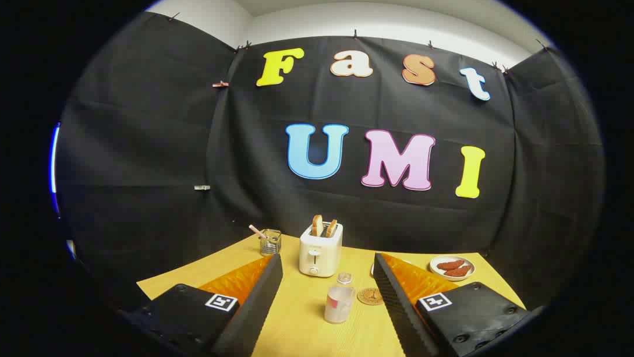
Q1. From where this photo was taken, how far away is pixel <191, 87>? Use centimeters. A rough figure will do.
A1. 79 cm from the camera.

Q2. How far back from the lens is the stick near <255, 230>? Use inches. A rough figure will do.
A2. The stick near <255, 230> sits about 27 in away.

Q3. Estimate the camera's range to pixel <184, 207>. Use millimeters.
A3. That's 840 mm.

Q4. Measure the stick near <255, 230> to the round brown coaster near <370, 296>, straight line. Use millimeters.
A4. It's about 487 mm.

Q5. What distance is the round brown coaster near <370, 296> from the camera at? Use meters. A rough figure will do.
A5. Looks like 0.44 m.

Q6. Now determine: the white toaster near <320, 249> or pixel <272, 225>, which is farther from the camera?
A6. Pixel <272, 225>.

